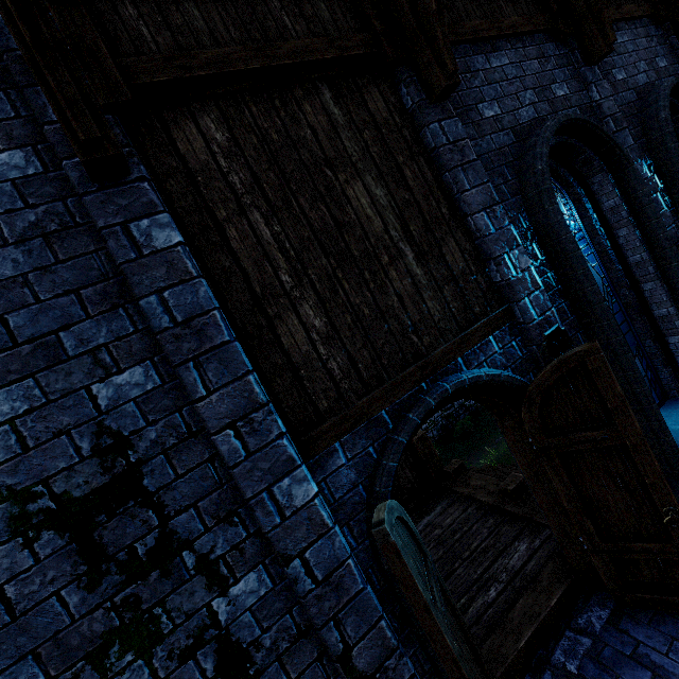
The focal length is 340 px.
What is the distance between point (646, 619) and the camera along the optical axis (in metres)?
3.20

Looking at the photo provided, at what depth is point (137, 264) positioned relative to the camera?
7.08 ft

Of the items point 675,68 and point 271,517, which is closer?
point 271,517

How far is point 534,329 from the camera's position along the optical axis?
338 cm

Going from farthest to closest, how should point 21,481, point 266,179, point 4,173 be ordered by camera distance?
point 266,179 > point 4,173 > point 21,481

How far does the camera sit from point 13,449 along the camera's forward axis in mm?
1851

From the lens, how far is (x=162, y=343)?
2.14m

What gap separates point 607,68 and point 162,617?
25.8 feet

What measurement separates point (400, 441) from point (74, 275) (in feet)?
8.19

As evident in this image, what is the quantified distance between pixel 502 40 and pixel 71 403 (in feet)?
18.5

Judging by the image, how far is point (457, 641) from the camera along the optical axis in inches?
91.9

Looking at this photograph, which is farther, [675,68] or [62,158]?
[675,68]

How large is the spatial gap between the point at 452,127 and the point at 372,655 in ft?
14.7

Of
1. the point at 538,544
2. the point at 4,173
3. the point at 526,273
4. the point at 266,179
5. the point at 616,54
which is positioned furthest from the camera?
the point at 616,54

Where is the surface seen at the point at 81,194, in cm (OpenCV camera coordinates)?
(-161, -90, 211)

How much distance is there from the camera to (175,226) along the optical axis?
231cm

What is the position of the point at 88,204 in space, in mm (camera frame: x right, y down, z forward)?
(-1560, -841, 2111)

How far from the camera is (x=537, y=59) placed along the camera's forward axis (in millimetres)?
4242

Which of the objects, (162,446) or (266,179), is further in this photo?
(266,179)

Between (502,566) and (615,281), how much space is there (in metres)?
4.15

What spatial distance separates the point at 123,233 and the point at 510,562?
558 centimetres

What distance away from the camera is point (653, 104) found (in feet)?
16.0

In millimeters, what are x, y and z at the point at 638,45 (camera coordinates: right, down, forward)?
(4666, -4600, 5305)
